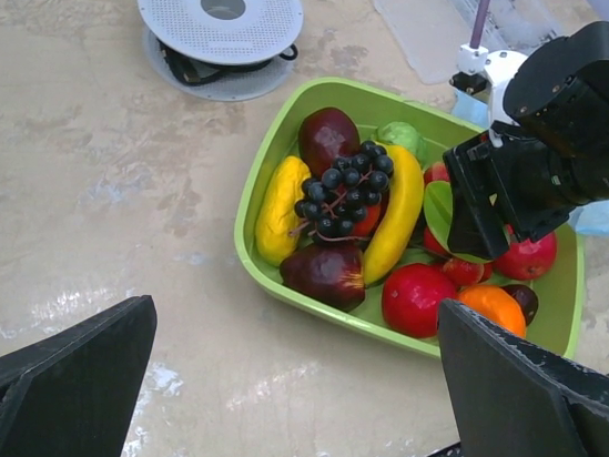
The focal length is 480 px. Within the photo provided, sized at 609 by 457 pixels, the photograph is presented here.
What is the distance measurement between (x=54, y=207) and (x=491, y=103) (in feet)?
1.412

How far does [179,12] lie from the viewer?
1.852 ft

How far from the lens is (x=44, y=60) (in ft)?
1.893

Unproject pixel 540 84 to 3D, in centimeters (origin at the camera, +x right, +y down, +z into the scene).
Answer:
(13.8, -8.4, 27.2)

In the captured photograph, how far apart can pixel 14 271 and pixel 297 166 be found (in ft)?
0.971

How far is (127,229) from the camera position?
0.502 metres

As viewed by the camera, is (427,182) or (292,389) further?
(427,182)

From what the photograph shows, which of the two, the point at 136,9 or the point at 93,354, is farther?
the point at 136,9

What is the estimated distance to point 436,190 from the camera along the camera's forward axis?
0.486 m

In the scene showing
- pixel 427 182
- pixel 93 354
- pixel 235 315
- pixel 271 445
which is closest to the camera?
pixel 93 354

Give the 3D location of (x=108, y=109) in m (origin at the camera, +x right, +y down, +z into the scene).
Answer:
(-0.230, -0.140, 0.564)

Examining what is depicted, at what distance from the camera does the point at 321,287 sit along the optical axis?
0.443 metres

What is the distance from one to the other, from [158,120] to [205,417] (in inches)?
13.35

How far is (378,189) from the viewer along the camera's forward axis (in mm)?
448

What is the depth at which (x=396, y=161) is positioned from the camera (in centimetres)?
50.1

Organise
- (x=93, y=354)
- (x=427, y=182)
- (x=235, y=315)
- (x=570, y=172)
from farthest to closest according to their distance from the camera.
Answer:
(x=427, y=182) > (x=235, y=315) > (x=570, y=172) > (x=93, y=354)

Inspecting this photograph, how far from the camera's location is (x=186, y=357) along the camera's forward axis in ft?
1.496

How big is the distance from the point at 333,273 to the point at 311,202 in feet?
0.230

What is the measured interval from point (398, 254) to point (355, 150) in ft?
0.407

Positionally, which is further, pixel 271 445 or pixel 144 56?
pixel 144 56

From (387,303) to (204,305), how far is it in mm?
182

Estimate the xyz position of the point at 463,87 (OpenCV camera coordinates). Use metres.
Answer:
(0.130, -0.116, 0.385)

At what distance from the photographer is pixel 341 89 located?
0.547m
